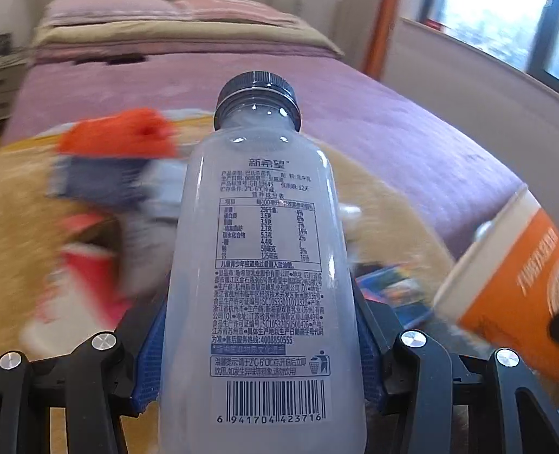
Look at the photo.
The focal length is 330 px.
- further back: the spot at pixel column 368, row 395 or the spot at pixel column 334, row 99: The spot at pixel column 334, row 99.
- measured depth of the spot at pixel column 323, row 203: 4.2in.
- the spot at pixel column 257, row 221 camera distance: 3.9in.
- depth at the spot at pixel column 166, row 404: 3.0in.
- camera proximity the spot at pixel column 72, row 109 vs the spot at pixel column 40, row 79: The spot at pixel column 72, row 109.
